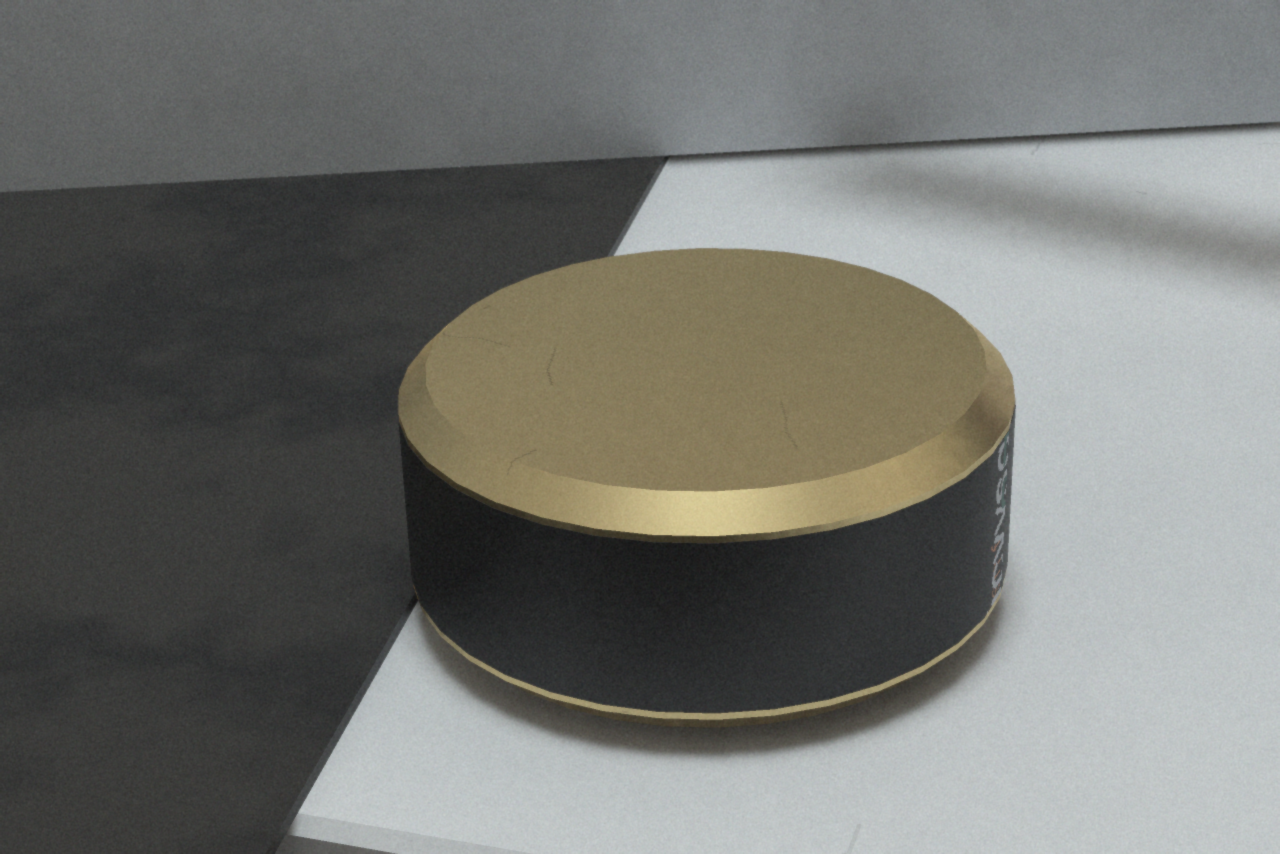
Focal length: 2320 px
[request] the depth at the can at [708, 484]?
[reply] 0.29 meters
[request] Find out if the spot at [807, 90] is farther than 0.3 meters from the camera
Answer yes or no.
[reply] Yes
[request] The spot at [86, 38] — depth?
[reply] 0.47 meters
[request] At what distance from the camera does the spot at [1095, 491] appear?
[reply] 0.36 meters
[request] Would the spot at [26, 14] be farther from the viewpoint than the spot at [973, 344]? Answer yes or no.
[reply] Yes
[request] What distance is the spot at [631, 547] from the camera at?
[reply] 0.29 meters
[request] The can at [708, 484] is how far from the spot at [973, 344]?
[reply] 0.05 meters
